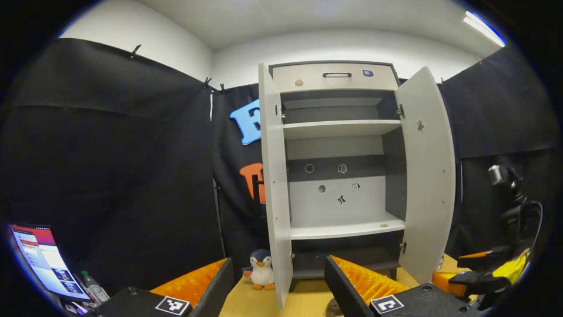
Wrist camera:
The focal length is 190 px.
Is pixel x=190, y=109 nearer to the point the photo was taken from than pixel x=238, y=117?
Yes.

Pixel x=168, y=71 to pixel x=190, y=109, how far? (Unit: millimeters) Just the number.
302

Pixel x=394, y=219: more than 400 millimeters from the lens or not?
Yes.

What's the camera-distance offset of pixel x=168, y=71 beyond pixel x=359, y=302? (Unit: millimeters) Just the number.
733

